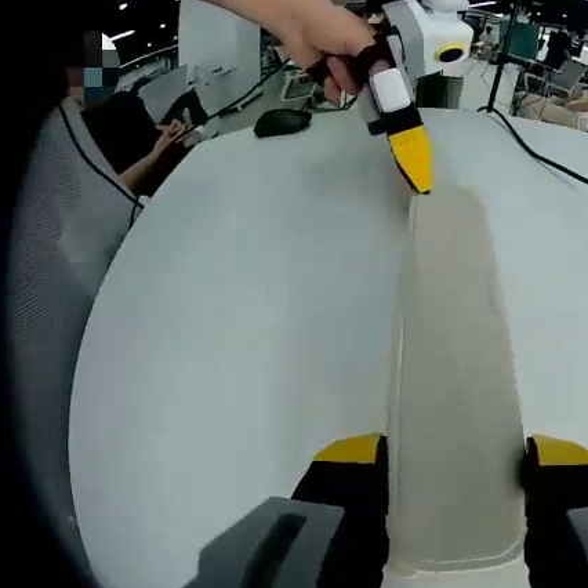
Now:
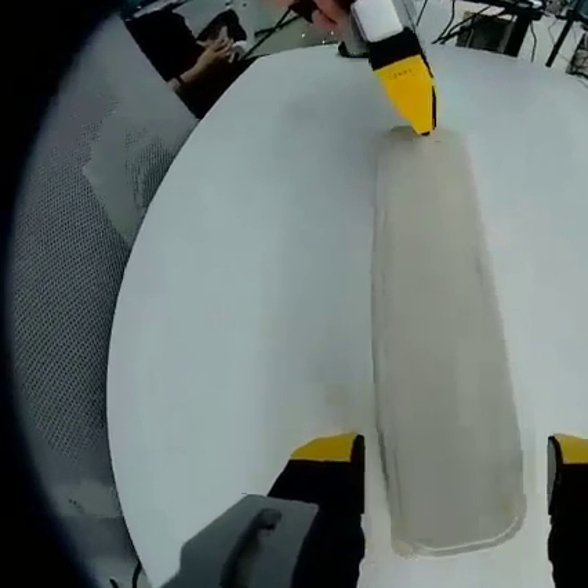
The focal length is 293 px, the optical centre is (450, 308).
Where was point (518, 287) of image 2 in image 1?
[356, 318]
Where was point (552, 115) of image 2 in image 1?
[442, 152]
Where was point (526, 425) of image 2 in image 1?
hidden
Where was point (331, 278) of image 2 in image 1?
[208, 326]
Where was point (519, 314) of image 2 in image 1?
[353, 343]
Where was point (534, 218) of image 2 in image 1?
[388, 251]
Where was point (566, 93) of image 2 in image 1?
[469, 129]
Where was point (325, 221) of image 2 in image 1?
[211, 283]
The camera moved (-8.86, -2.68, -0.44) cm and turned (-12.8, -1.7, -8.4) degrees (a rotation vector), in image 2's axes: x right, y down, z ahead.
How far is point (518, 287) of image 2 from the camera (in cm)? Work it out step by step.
In image 1: (356, 318)
Lens distortion: small
With the camera's turn undone = (356, 318) rotated by (12.8, 1.7, 8.4) degrees = (368, 239)
Parallax in x = 368 − 518 = -150 px
Pixels from centre = 368 − 450 = -82 px
Depth = (focal length × move right − pixels from centre × move ahead) / parallax = (293 × (-8.86) − (-82) × (-0.44)) / (-150) = (-2595.98 − 36.08) / (-150) = -2632.06 / (-150) = 17.5 cm
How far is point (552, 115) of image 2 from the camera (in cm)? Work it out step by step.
In image 1: (442, 152)
Lens distortion: too large to triangulate
Estimated depth ≈ 27.6 cm
